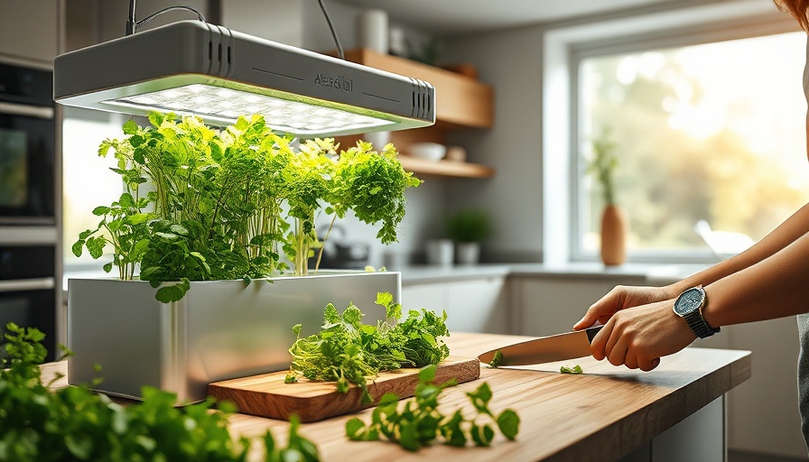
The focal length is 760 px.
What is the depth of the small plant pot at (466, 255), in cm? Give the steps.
Opposite edges: (455, 253), (480, 253)
True size ~ 15.0 cm
Size in the image = 480 - 455 = 25 px
Depth = focal length * true size / size in the image = 760 * 15.0 / 25 = 456.0 cm
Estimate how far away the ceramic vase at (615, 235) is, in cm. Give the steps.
Opposite edges: (613, 204), (613, 266)
True size ~ 32.7 cm
Size in the image = 266 - 204 = 62 px
Depth = focal length * true size / size in the image = 760 * 32.7 / 62 = 400.8 cm
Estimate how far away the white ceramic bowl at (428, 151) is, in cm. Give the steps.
Opposite edges: (407, 146), (445, 154)
True size ~ 20.6 cm
Size in the image = sqrt((445 - 407)**2 + (154 - 146)**2) = 39 px
Depth = focal length * true size / size in the image = 760 * 20.6 / 39 = 401.4 cm
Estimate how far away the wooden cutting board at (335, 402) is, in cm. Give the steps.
Opposite edges: (209, 396), (479, 373)
True size ~ 35.5 cm
Size in the image = sqrt((479 - 209)**2 + (396 - 373)**2) = 271 px
Depth = focal length * true size / size in the image = 760 * 35.5 / 271 = 99.6 cm
